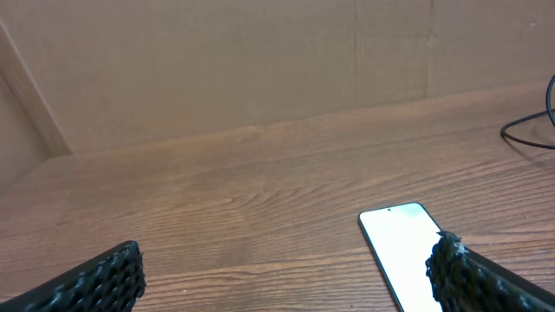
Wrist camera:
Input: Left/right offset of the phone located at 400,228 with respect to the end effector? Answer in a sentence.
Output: Lining my fingers up with the phone located at 400,228 takes a sideways move of 13.1 centimeters to the right.
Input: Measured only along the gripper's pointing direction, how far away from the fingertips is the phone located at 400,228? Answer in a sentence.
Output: The approach depth from the fingertips to the phone located at 400,228 is about 16.6 centimeters.
